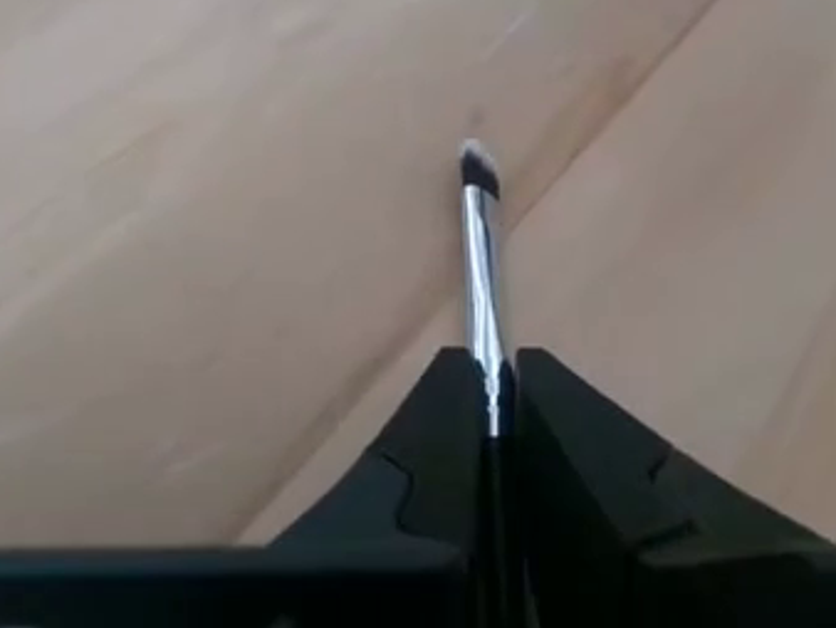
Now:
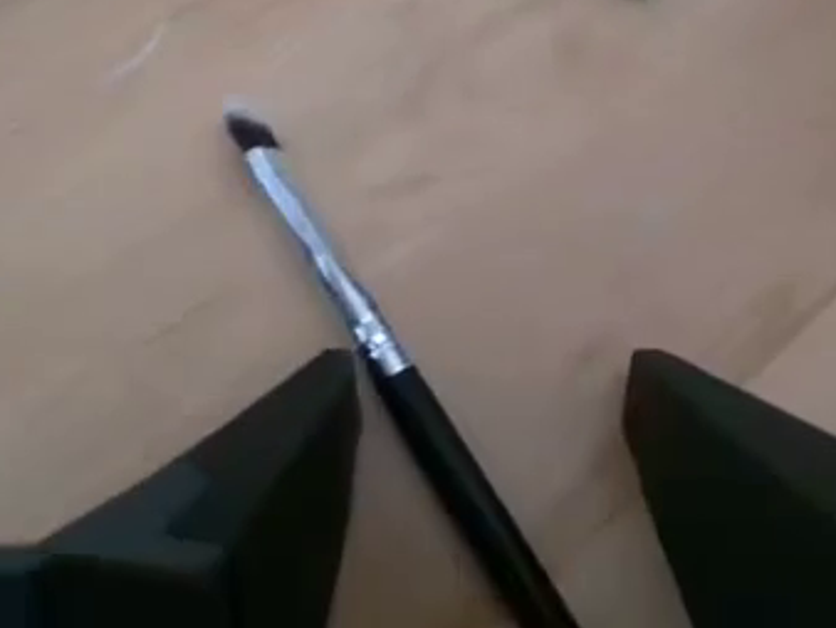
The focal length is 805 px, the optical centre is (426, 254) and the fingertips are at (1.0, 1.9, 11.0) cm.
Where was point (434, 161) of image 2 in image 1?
[323, 17]
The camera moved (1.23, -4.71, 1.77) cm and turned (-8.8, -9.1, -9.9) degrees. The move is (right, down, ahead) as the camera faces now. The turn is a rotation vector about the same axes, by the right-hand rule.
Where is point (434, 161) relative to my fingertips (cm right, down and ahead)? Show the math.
Same point in image 1: (323, 17)
Lens distortion: small
Without the rotation = (323, 17) rotated by (8.8, 9.1, 9.9) degrees = (504, -127)
Disparity in y = -127 - 161 = -288 px
Pixels from centre = -127 - 254 = -381 px
Depth = (focal length · move down - pixels from centre · move ahead) / disparity = (805 · (-4.71) - (-381) · 1.77) / (-288) = (-3791.55 - (-674.37)) / (-288) = -3117.18 / (-288) = 10.8 cm
Right of the camera = (x - centre x) · depth / focal length = (434 - 426) · 10.8 / 805 = 0.1 cm
Down from the camera = (y - centre y) · depth / focal length = (161 - 254) · 10.8 / 805 = -1.2 cm
Offset = (right, down, depth) - fingertips = (0.1, -1.2, 10.8) - (1.0, 1.9, 11.0) = (-0.9, -3.1, -0.2) cm
If I closed now, would that point be between the fingertips? no
